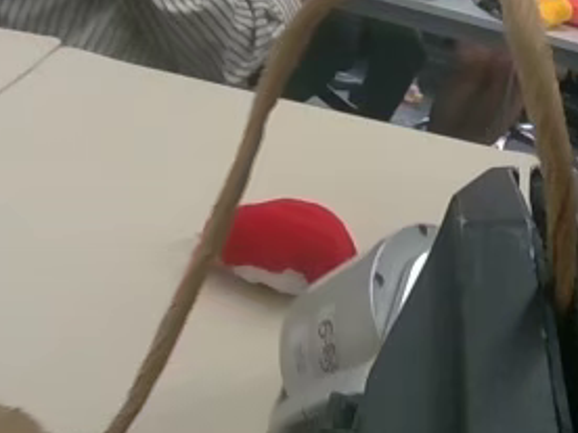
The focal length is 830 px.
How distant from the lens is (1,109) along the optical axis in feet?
1.97

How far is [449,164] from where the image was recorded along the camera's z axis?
674 millimetres

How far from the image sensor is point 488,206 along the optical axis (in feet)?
0.25

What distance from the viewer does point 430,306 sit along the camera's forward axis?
69 millimetres

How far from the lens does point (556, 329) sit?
7.1 cm

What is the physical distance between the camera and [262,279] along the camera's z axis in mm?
445
